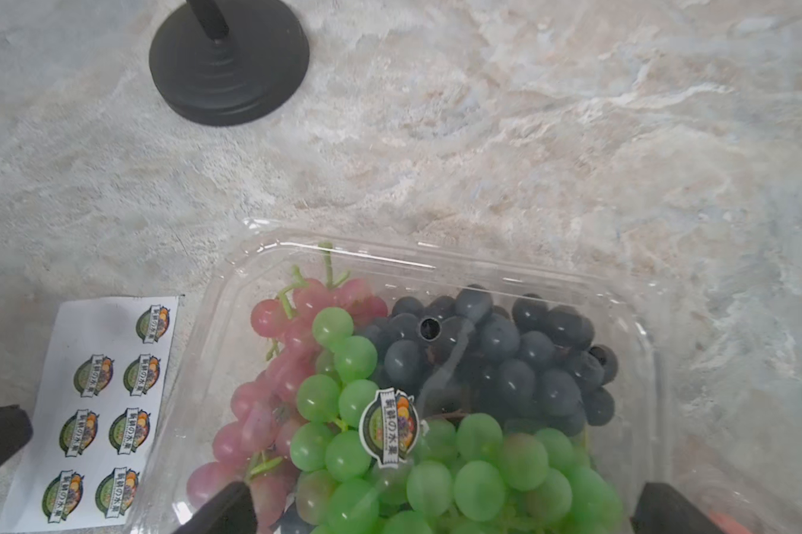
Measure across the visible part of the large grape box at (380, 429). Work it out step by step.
True size ≈ 28.8 cm
Endpoints: (168, 401), (669, 469)
Size in pixels = √((669 - 168)² + (469 - 401)²) = 506 px
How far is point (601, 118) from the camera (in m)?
0.294
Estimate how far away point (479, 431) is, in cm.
15.8
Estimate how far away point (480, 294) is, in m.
0.191
